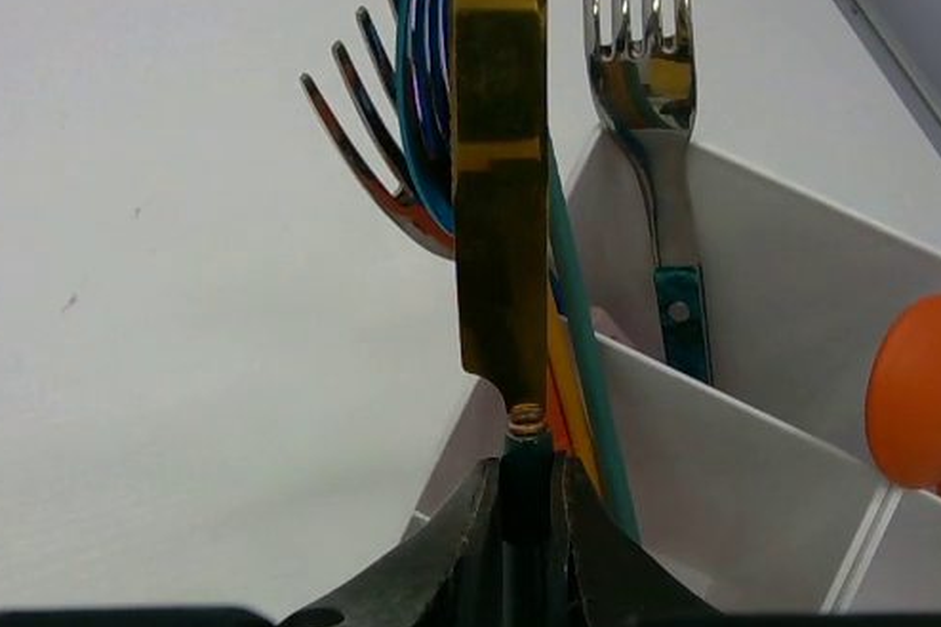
(1) Operator question: is the silver fork seen at [642, 73] on the right of the gripper?
Solution: yep
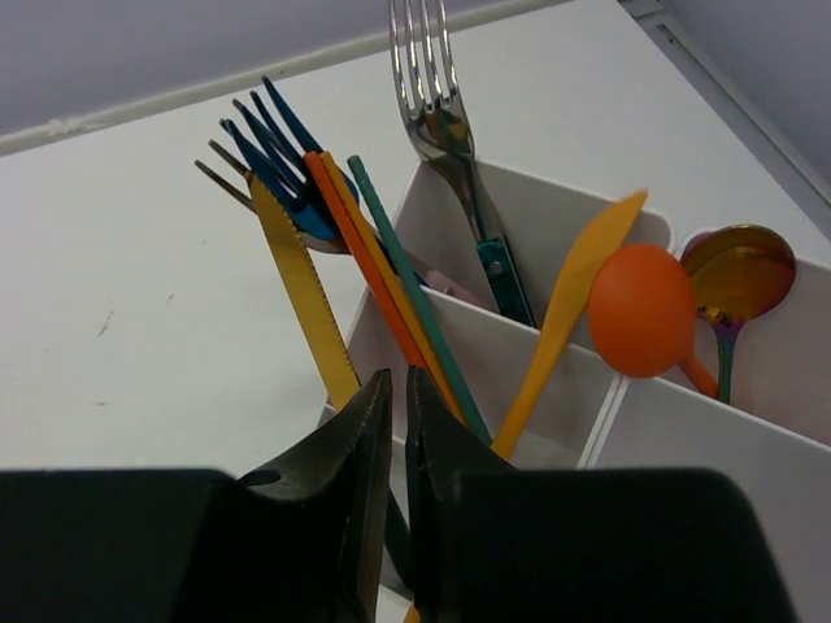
(2) Operator question: is the silver fork seen at [436, 123] on the right of the gripper?
Solution: yep
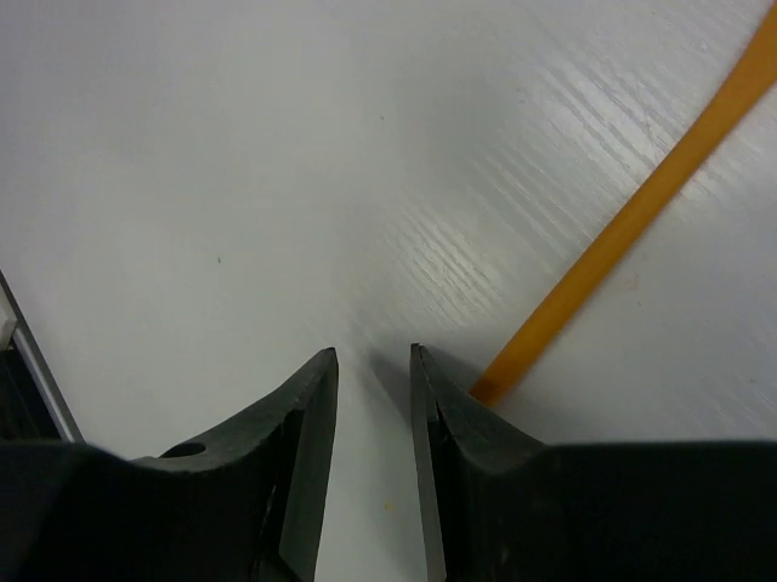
(3) Operator question: is the white divided box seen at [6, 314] on the right of the gripper?
Solution: nope
